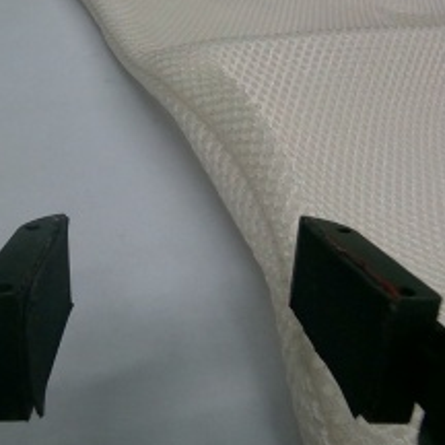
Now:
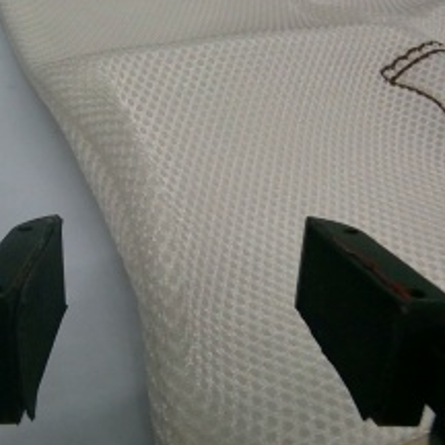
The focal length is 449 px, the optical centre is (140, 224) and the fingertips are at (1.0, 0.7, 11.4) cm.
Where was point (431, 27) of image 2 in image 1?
out of view
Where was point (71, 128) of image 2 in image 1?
[182, 110]
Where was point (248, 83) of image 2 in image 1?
[355, 75]
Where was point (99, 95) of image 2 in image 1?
[214, 77]
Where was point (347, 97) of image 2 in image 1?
out of view
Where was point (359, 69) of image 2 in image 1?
out of view
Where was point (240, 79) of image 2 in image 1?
[346, 71]
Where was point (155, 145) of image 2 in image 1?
[270, 126]
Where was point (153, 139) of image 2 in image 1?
[268, 121]
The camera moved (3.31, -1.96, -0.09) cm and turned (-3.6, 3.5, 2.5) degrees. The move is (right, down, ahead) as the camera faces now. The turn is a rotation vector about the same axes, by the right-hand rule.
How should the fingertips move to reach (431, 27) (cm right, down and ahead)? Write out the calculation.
In image 1: out of view, so can't triangulate
Estimated depth ≈ 25.6 cm
Right of the camera ≈ 16.8 cm
Down from the camera ≈ -11.4 cm
Offset = (right, down, depth) - fingertips = (16.8, -11.4, 25.6) - (1.0, 0.7, 11.4) = (15.8, -12.1, 14.2) cm
Would closing now pinch that exact spot? no
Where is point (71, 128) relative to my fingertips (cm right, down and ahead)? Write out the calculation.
In image 1: (182, 110)
Lens distortion: small
With the camera's turn undone = (182, 110) rotated by (3.6, -3.5, -2.5) degrees = (149, 79)
Disparity in x = 149 - 71 = 78 px
Pixels from centre = 149 - 140 = 9 px
Depth = (focal length × move right - pixels from centre × move ahead) / disparity = (449 × 3.31 - 9 × (-0.09)) / 78 = (1486.19 - (-0.81)) / 78 = 1487 / 78 = 19.1 cm
Right of the camera = (x - centre x) × depth / focal length = (71 - 140) × 19.1 / 449 = -2.9 cm
Down from the camera = (y - centre y) × depth / focal length = (128 - 224) × 19.1 / 449 = -4.1 cm
Offset = (right, down, depth) - fingertips = (-2.9, -4.1, 19.1) - (1.0, 0.7, 11.4) = (-3.9, -4.8, 7.7) cm
Would closing now pinch that exact spot? no
